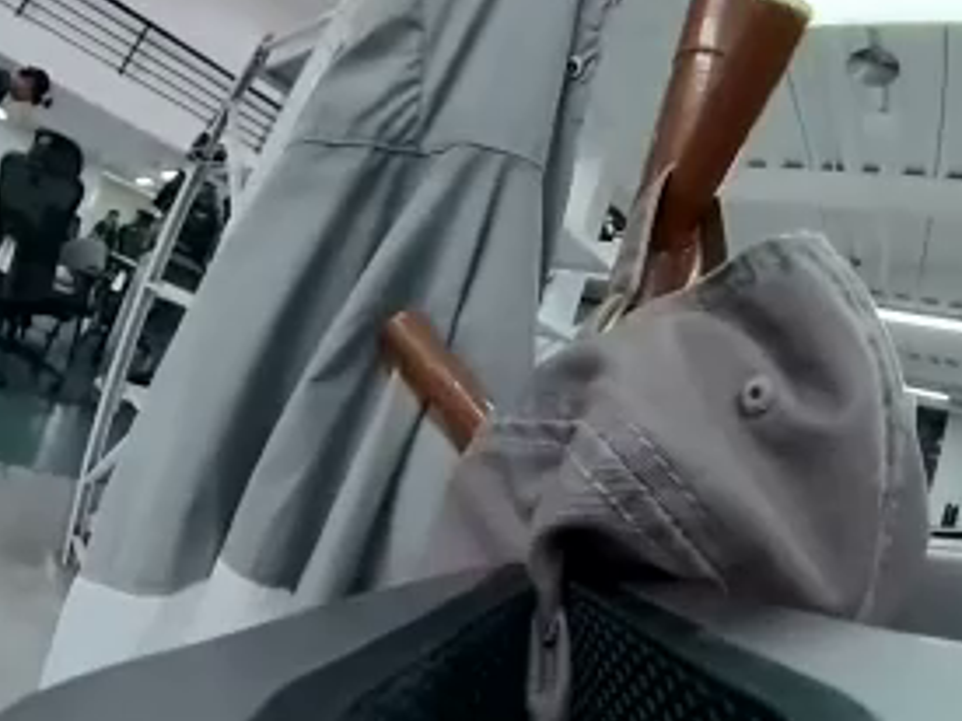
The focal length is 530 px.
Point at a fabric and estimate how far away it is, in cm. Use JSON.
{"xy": [274, 456], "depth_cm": 17.3}
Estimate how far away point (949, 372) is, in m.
4.808
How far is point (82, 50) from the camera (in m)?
4.178
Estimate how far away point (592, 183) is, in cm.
328.5
